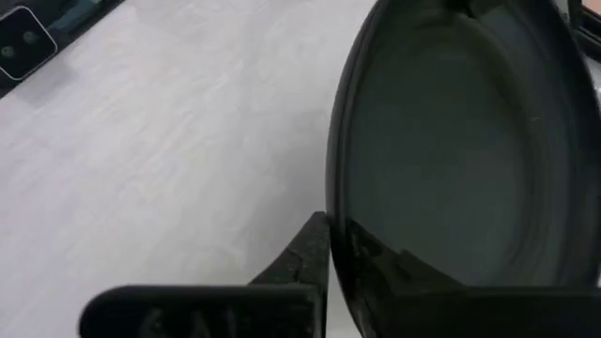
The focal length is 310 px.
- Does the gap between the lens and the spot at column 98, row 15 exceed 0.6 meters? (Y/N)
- N
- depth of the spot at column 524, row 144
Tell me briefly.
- 0.167 meters from the camera.
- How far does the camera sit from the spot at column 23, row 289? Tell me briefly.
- Approximately 0.190 meters.
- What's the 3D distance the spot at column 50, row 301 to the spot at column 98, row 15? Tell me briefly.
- Roughly 0.238 meters in a straight line.
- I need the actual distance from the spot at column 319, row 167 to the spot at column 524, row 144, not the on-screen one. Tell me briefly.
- I get 0.149 meters.
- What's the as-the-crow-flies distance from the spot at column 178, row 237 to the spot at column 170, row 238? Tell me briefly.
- It comes to 0.006 meters.
